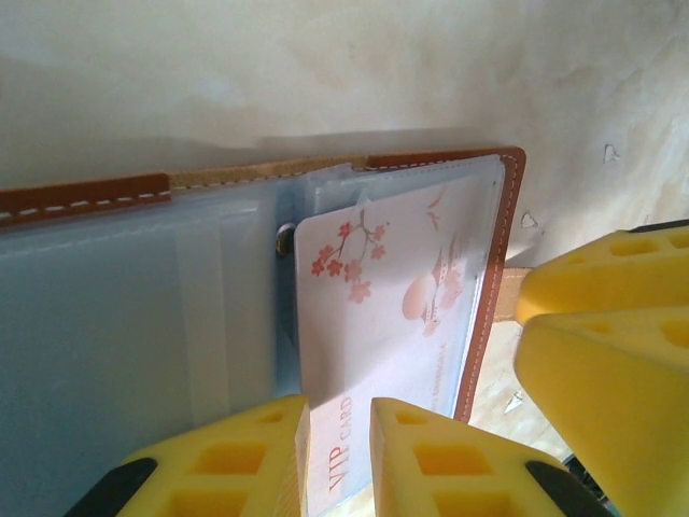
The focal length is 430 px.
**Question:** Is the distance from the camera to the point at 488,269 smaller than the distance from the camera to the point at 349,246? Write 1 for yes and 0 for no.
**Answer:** 0

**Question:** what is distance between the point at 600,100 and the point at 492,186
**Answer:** 69 millimeters

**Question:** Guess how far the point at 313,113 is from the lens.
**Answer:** 83 millimeters

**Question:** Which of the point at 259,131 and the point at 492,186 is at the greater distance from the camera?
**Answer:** the point at 492,186

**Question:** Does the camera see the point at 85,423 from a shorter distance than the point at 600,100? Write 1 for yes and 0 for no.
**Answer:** 1

